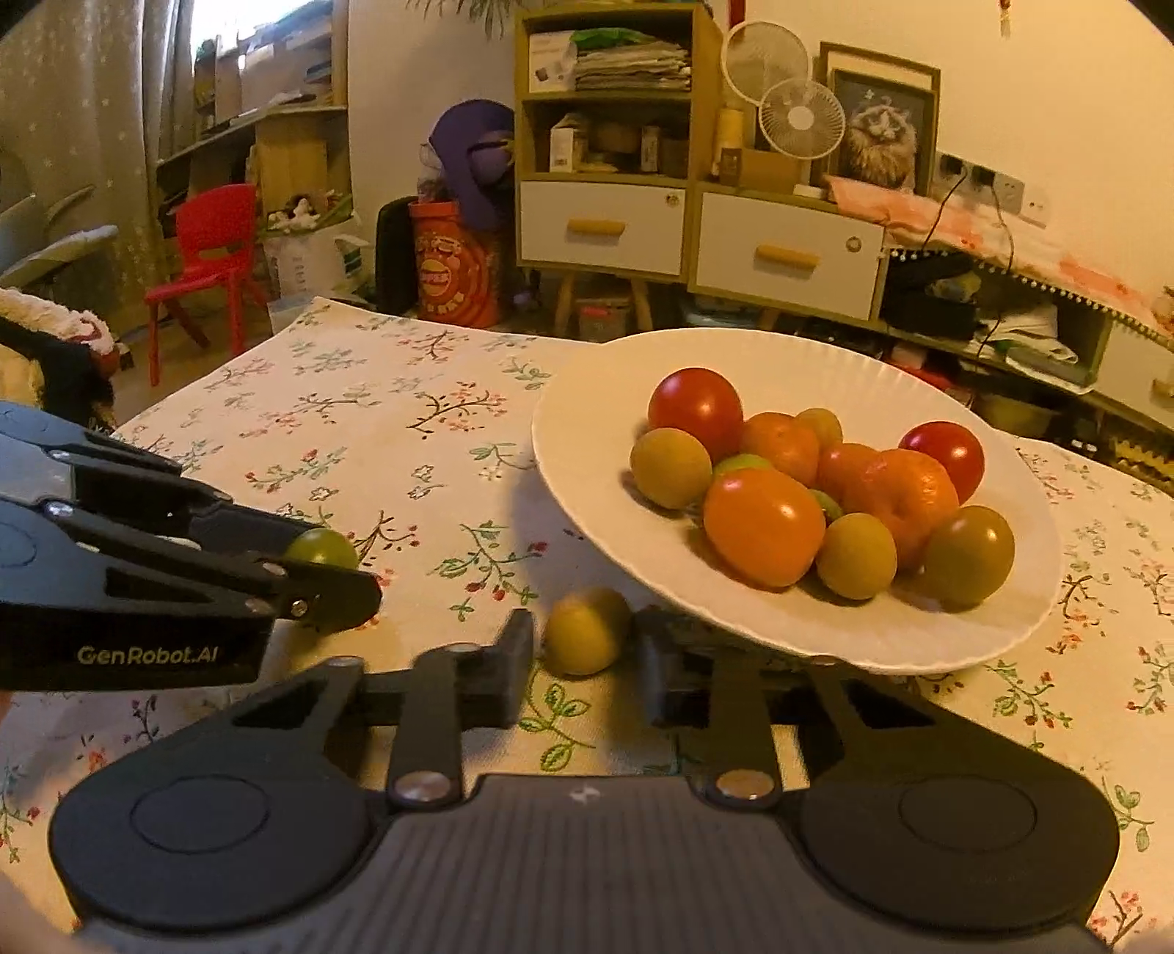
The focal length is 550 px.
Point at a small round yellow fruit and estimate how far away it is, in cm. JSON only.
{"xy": [585, 630], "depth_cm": 14.4}
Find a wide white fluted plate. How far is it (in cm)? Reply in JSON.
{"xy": [799, 352], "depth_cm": 25.9}
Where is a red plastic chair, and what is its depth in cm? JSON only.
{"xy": [209, 253], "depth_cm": 122.1}
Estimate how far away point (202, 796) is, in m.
0.04
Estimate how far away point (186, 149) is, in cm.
125.8
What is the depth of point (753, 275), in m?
0.96
